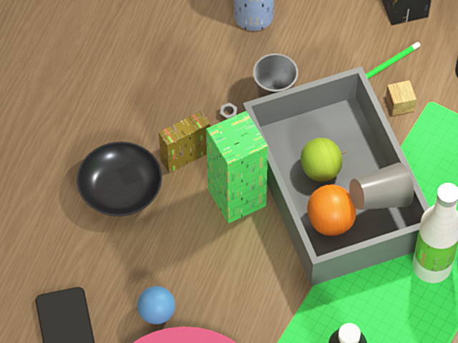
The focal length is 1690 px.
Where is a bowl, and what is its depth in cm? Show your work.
Pixel: (119, 179)
Edges: (76, 179), (162, 179)
Apparent size = 162 − 76 = 86 px
True size ≈ 13.3 cm
Depth = focal length × true size ÷ apparent size = 1690 × 13.3 ÷ 86 = 261.4 cm
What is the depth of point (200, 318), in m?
2.543
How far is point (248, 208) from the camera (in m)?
2.613
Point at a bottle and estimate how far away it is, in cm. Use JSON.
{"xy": [437, 237], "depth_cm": 244.6}
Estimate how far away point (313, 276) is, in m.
2.541
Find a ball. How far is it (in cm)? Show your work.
Pixel: (156, 305)
Edges: (142, 291), (169, 318)
Apparent size = √((169 − 142)² + (318 − 291)²) = 38 px
True size ≈ 5.6 cm
Depth = focal length × true size ÷ apparent size = 1690 × 5.6 ÷ 38 = 249.1 cm
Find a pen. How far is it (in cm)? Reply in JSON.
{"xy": [393, 60], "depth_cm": 276.1}
